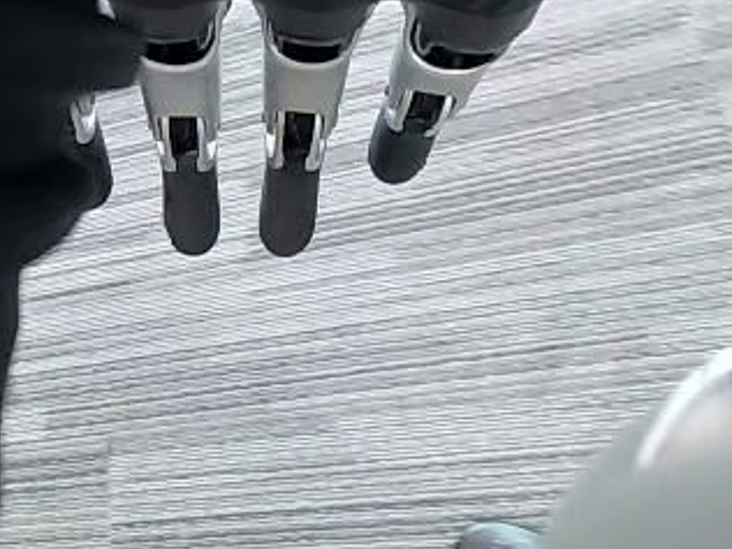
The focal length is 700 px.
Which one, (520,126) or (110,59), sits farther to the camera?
(520,126)

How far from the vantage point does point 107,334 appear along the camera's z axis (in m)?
0.657

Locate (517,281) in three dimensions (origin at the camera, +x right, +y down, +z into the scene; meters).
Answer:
(0.118, 0.006, 0.598)

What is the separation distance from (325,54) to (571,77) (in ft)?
1.833

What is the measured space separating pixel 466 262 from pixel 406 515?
0.689 feet

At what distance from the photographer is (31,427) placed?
2.117 feet

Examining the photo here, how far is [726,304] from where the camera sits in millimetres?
568

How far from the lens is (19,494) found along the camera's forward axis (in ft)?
2.060

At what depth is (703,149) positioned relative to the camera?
60.2 centimetres

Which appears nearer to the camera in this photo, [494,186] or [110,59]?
[110,59]

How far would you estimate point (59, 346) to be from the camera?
0.664 meters

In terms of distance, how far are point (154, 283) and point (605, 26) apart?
46.1 centimetres

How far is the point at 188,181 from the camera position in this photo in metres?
0.153

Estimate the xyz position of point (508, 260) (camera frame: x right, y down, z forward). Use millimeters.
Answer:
(112, -11, 605)

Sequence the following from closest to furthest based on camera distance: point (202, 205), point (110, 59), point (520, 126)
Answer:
1. point (110, 59)
2. point (202, 205)
3. point (520, 126)

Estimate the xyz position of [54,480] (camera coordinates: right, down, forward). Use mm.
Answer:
(-293, 196, 626)

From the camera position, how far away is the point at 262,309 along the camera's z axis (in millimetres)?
633

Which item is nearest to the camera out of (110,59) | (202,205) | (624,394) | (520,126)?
(110,59)

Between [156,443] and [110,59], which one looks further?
[156,443]

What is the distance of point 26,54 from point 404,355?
0.560m

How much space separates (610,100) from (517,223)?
12.7cm

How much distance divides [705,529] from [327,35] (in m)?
0.178

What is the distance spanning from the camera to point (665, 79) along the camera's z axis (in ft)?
2.044
